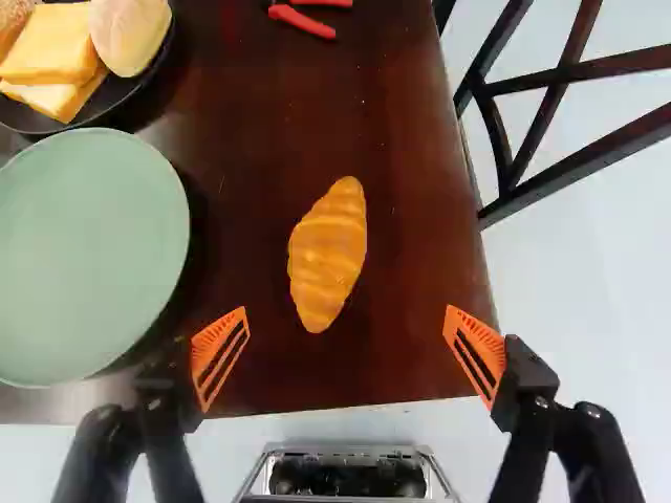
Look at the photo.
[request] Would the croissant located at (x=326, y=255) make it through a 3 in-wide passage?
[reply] yes
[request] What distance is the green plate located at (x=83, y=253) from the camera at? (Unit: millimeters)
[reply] ~231 mm
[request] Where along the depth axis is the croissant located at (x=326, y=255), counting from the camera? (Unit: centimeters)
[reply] ~19.7 cm
